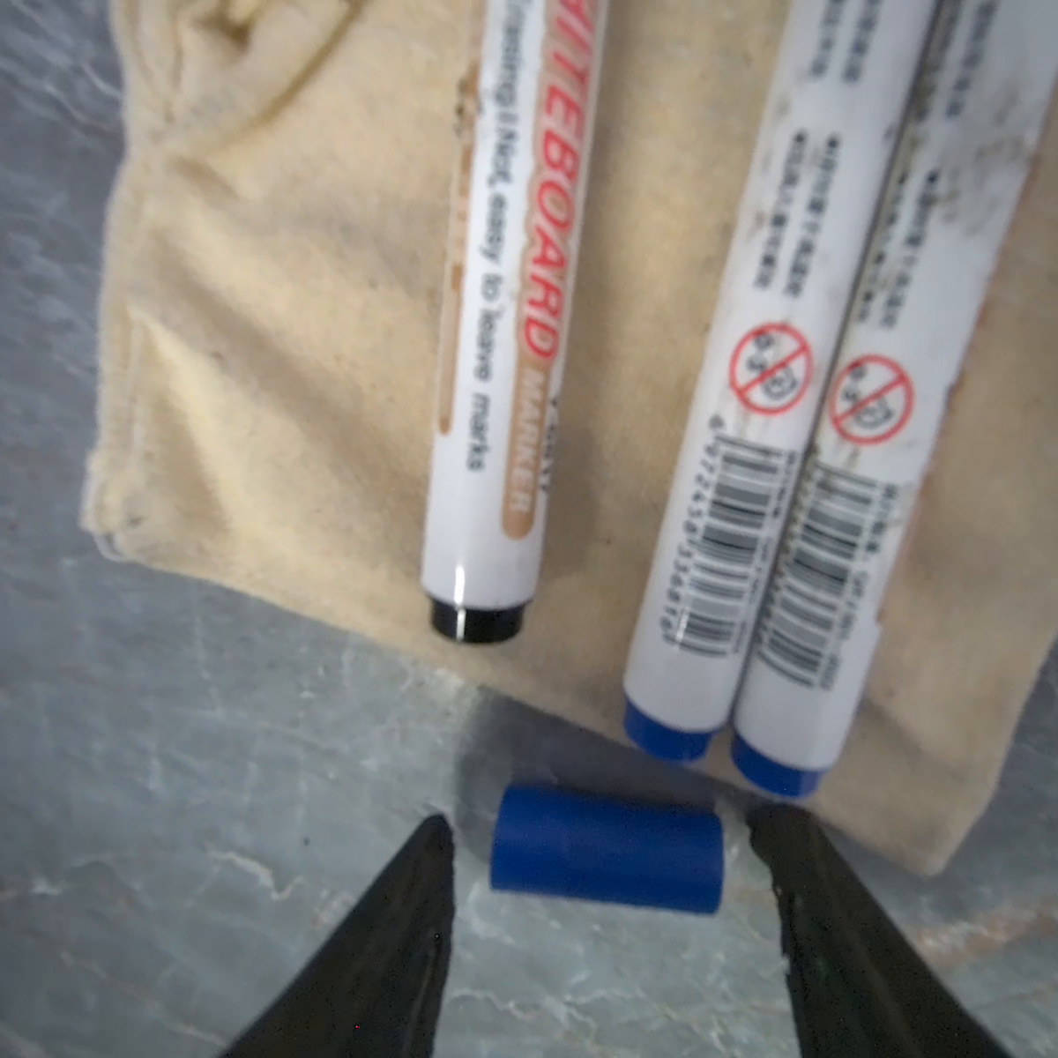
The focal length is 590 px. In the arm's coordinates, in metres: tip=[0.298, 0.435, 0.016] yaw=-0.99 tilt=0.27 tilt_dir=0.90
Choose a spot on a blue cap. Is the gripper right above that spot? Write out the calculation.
Blue cap: pixel (607, 860)
Spot straight below the gripper: (610, 848)
Gap right in the picture ~ -0.001 m
Gap up in the picture ~ 0.003 m
Picture right, in the arm's axes = (cos(yaw), sin(yaw)) = (cos(-0.99), sin(-0.99)) = (0.549, -0.836)
Picture up, in the arm's axes = (-sin(yaw), cos(yaw)) = (0.836, 0.549)
Move = gap right * picture right + gap up * picture up = -0.001 * (0.549, -0.836) + 0.003 * (0.836, 0.549) = (0.002, 0.002) m
New position = tip + move = (0.298, 0.435) + (0.002, 0.002) = (0.300, 0.437) m
Distance to move = sqrt(0.002**2 + 0.002**2) = 0.003 m
Lined up (within 0.02 m)? 0.003 < 0.02, so yes
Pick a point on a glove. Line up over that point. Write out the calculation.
Glove: pixel (272, 274)
Spot straight below the gripper: (610, 848)
Gap right in the picture ~ -0.043 m
Gap up in the picture ~ 0.081 m
Picture right, in the arm's axes = (cos(yaw), sin(yaw)) = (cos(-0.99), sin(-0.99)) = (0.549, -0.836)
Picture up, in the arm's axes = (-sin(yaw), cos(yaw)) = (0.836, 0.549)
Move = gap right * picture right + gap up * picture up = -0.043 * (0.549, -0.836) + 0.081 * (0.836, 0.549) = (0.044, 0.080) m
New position = tip + move = (0.298, 0.435) + (0.044, 0.080) = (0.342, 0.515) m
Distance to move = sqrt(0.044**2 + 0.080**2) = 0.091 m
Lined up before the move (within 0.02 m)? 0.091 >= 0.02, so no
